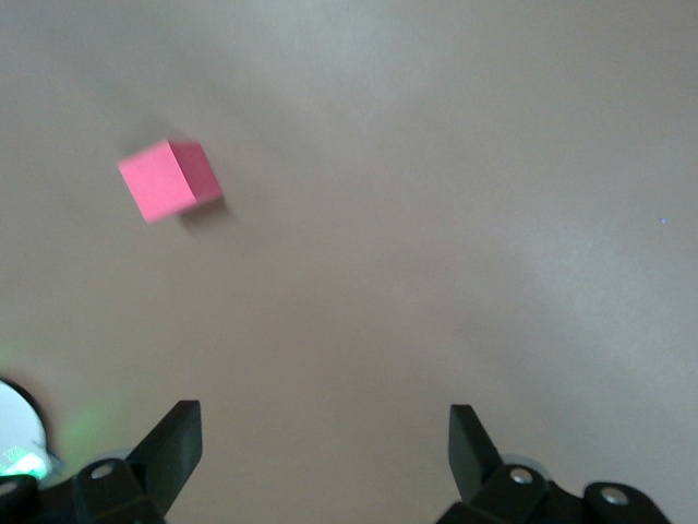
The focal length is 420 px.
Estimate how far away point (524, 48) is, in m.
0.386
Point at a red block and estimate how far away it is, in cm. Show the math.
Position in the image: (168, 180)
Endpoints: (133, 197), (208, 162)
Apparent size = sqrt((208 - 133)**2 + (197 - 162)**2) = 83 px
Physical size ~ 8.3 cm
Depth = focal length * physical size / apparent size = 420 * 8.3 / 83 = 42.0 cm
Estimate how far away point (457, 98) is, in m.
0.405
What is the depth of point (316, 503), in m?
0.555
